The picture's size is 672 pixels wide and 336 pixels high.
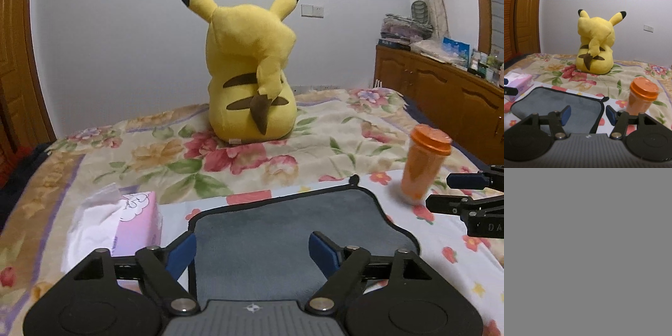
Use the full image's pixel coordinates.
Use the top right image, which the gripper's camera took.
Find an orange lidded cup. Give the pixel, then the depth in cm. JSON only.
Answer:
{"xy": [641, 94], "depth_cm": 19.2}

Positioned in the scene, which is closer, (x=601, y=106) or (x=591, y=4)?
(x=601, y=106)

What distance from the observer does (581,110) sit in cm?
29.0

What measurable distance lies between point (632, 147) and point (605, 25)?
557mm

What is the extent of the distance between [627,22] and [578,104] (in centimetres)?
144.5

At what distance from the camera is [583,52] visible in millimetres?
538

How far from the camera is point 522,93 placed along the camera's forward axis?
351 millimetres

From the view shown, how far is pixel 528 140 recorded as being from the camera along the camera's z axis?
0.043 metres

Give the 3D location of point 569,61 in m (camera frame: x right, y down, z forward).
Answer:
(-0.155, -0.184, 0.757)

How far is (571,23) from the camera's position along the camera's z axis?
4.471 feet

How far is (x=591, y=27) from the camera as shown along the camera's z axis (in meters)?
0.437

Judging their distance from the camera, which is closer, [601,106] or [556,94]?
[601,106]

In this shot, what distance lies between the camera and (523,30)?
3.858ft

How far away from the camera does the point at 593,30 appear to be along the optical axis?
1.442 ft

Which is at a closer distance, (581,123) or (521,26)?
(581,123)

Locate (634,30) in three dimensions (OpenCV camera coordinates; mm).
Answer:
(701, -825, 1171)

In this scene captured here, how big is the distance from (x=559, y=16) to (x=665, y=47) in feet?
6.166

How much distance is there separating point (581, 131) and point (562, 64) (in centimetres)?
60.5
